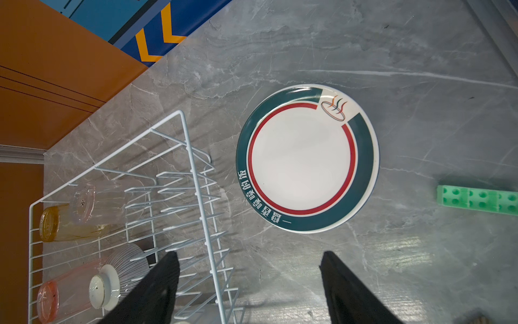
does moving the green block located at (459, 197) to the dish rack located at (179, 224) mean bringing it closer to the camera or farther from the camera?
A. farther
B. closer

A. farther

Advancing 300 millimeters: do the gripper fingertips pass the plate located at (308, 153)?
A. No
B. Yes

B. Yes

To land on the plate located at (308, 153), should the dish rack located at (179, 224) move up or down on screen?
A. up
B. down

A. up

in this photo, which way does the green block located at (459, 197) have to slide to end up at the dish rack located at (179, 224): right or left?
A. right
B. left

B. left

